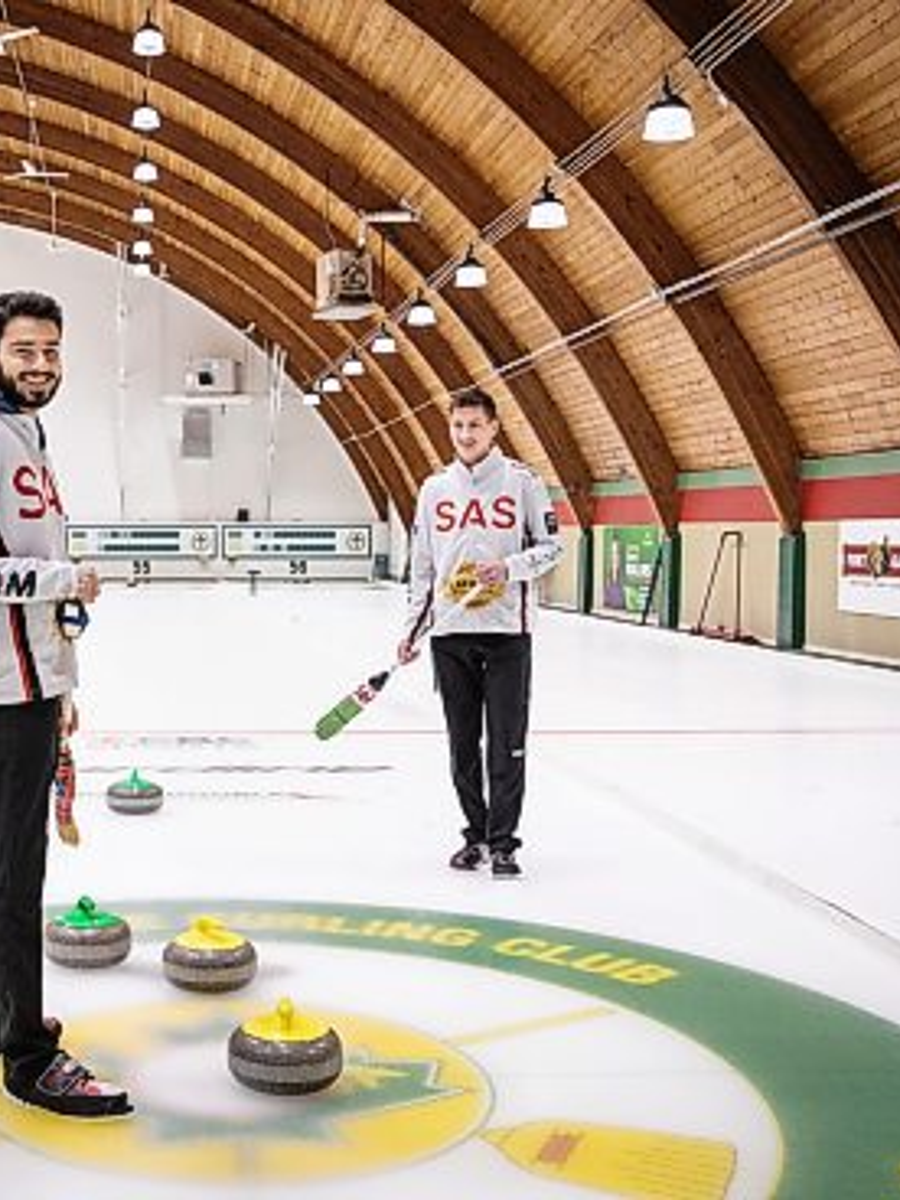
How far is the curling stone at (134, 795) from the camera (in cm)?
696.9
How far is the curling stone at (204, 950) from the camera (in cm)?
420.7
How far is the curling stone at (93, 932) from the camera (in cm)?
442.6
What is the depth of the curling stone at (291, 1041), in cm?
336.1
